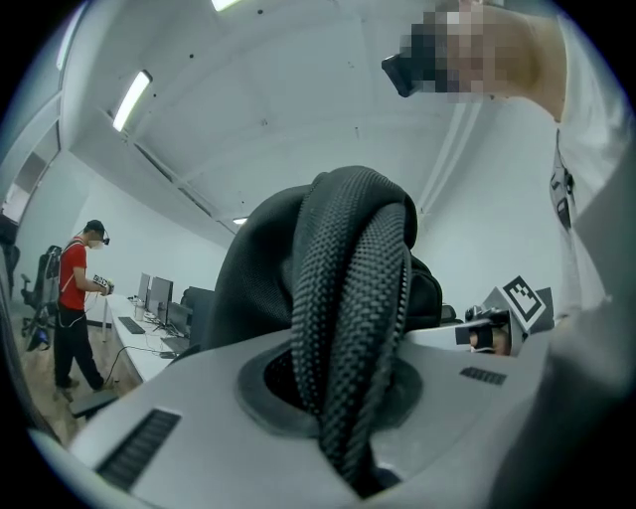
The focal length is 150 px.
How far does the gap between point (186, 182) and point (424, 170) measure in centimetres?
477.1

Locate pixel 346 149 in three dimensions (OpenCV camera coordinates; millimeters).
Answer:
(400, -1573, 1993)

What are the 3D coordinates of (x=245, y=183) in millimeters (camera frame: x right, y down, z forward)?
(-1505, -1425, 2717)

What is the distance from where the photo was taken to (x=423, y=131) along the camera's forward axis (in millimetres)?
1484

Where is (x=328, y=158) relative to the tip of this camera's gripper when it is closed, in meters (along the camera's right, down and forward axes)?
(0.130, -1.580, 2.070)

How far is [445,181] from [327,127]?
70.05 inches

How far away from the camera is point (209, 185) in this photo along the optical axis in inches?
105.82

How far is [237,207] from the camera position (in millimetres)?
3451

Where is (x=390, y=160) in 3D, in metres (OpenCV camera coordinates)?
(1.128, -1.494, 2.062)

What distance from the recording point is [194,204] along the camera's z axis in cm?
307.8

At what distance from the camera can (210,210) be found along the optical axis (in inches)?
136.83

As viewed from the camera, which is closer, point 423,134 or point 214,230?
point 423,134

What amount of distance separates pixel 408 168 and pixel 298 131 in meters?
1.869

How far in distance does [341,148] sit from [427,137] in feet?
4.248

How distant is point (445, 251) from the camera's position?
216.3 cm

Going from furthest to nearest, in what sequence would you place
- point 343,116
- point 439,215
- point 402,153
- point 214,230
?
point 214,230, point 439,215, point 402,153, point 343,116

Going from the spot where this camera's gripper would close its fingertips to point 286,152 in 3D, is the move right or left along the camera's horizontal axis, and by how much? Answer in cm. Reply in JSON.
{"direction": "left", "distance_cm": 53.5}

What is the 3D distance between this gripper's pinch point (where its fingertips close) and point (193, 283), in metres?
4.194

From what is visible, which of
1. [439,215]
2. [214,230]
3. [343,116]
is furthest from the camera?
[214,230]

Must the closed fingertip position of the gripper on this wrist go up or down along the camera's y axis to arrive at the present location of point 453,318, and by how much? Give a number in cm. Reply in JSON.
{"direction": "down", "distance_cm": 57.3}

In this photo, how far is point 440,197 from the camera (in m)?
2.229

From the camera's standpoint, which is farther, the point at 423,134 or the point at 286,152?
the point at 286,152

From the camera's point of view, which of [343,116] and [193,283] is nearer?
[343,116]

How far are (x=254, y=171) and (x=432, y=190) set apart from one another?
3013 mm

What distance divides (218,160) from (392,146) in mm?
2914

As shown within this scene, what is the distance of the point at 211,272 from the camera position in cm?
345.9

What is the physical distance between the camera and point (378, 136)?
171.8cm
